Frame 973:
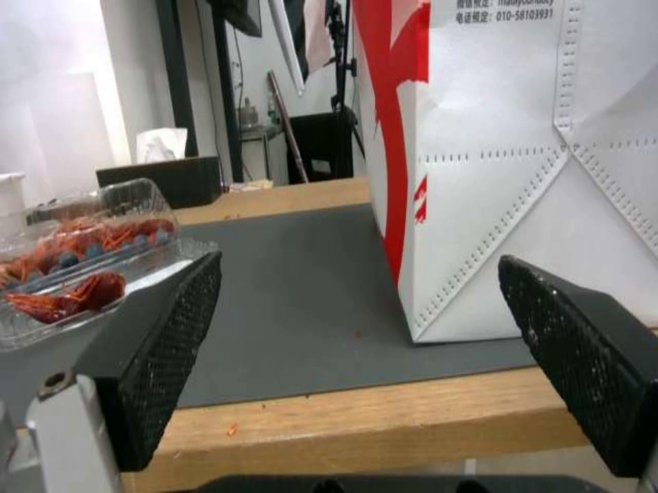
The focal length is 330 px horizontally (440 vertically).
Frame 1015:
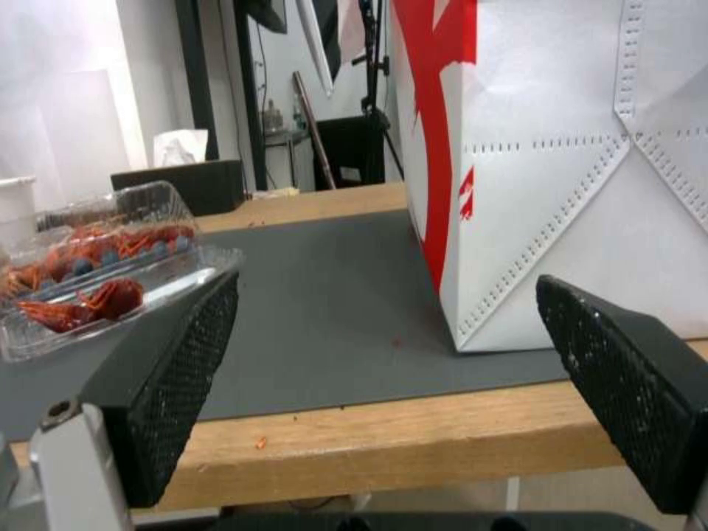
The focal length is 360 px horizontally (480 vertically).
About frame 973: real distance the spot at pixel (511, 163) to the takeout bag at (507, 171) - 4 millimetres
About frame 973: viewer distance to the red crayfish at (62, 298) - 319 millimetres
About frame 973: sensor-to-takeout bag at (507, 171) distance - 198 millimetres
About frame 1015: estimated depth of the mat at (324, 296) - 336 millimetres
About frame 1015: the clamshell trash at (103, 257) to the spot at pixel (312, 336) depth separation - 142 millimetres
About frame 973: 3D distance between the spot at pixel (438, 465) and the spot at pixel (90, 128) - 879 millimetres
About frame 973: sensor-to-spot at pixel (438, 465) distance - 182 millimetres
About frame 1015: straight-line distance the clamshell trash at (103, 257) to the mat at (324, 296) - 282 millimetres
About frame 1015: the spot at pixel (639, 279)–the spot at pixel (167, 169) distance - 730 millimetres
